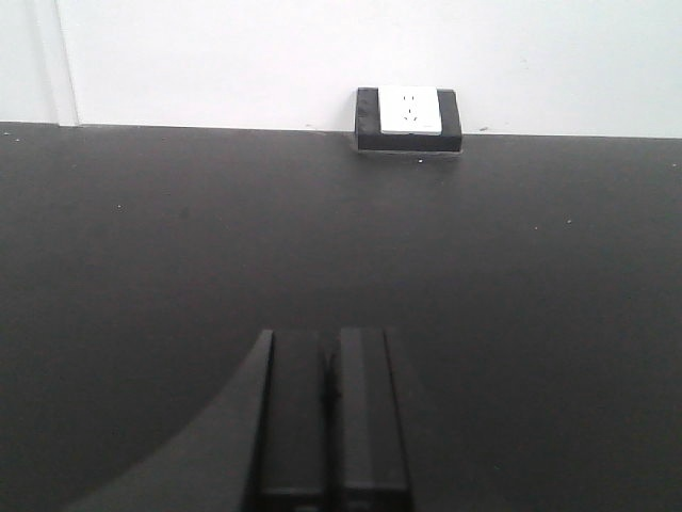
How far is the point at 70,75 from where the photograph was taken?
74.6 cm

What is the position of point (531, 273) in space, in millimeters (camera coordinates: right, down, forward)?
(179, 36, 459)

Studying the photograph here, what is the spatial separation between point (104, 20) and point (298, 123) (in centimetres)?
29.6

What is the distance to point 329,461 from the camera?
0.080 m

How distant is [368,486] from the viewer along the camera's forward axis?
74mm

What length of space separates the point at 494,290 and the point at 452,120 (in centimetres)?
38.4

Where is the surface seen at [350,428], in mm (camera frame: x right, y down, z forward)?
(4, 32, 85)

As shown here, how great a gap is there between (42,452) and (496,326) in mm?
300

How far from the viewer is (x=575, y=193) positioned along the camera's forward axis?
24.57 inches

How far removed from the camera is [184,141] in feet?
2.422

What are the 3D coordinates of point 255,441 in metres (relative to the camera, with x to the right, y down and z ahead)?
(-0.011, 0.031, 0.079)

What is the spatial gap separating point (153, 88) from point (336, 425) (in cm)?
76.5

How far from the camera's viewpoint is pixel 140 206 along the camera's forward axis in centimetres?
55.0

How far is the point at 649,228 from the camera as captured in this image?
0.547 m

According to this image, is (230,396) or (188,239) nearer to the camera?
(230,396)

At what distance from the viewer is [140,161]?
663 millimetres

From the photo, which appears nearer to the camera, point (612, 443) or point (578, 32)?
point (612, 443)

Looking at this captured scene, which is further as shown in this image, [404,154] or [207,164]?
[404,154]

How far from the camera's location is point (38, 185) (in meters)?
0.587

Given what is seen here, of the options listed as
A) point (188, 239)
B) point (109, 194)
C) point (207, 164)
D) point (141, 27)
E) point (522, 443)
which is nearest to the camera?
point (522, 443)

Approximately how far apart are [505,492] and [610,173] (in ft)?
1.787

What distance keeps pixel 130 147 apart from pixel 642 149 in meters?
0.727

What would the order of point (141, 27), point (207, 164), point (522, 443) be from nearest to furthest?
point (522, 443)
point (207, 164)
point (141, 27)
